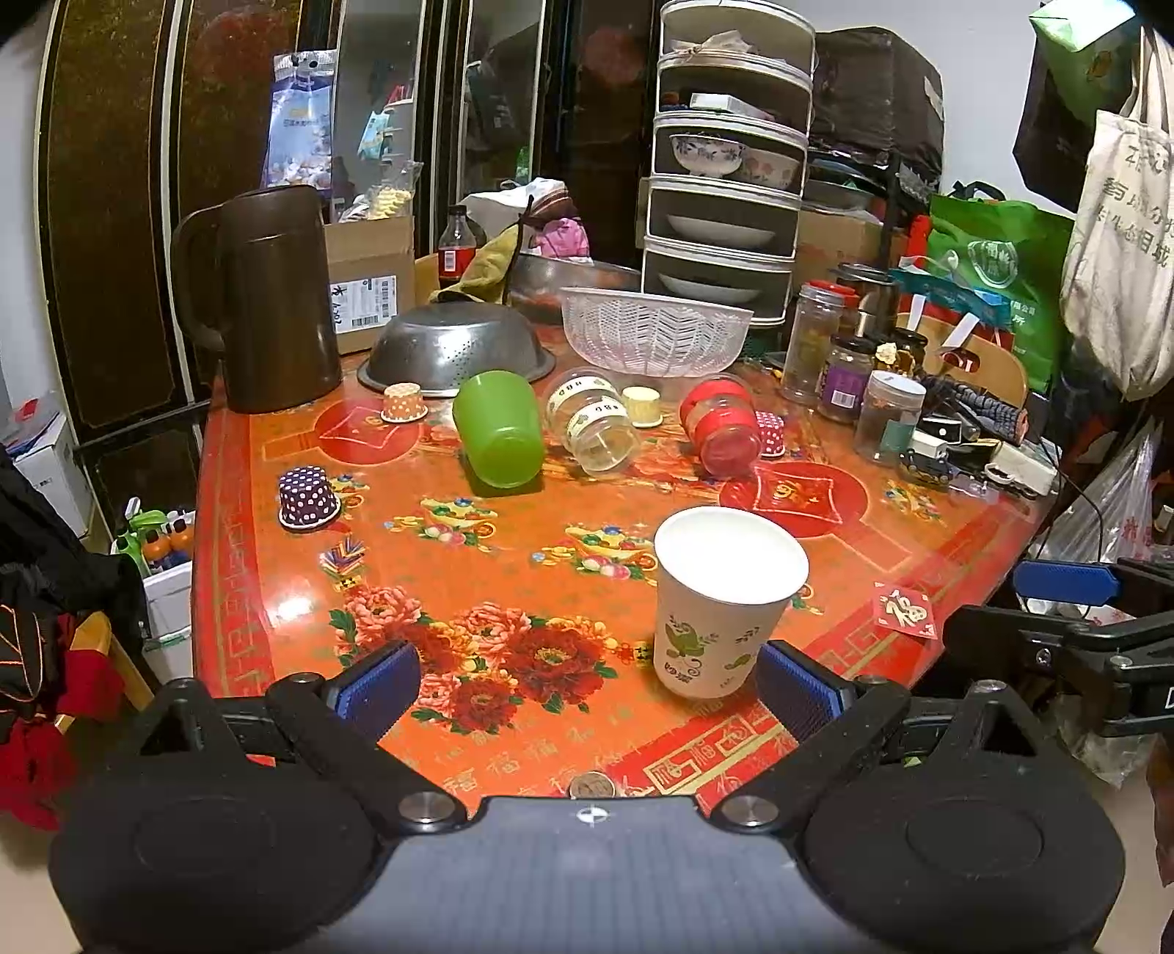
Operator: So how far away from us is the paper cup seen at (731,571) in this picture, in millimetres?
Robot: 225 mm or so.
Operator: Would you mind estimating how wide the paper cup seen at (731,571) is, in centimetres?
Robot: Approximately 5.7 cm.
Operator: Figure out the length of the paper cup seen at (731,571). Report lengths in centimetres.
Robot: Somewhere around 8.9 cm.
